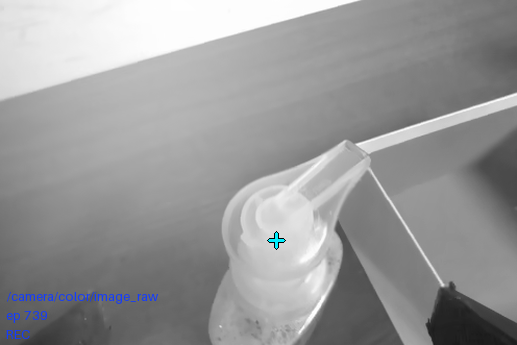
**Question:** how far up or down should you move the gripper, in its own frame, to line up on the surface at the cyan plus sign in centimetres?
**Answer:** Up: 0.6 centimeters

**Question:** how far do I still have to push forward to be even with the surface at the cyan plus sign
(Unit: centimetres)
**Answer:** 2.4 centimeters

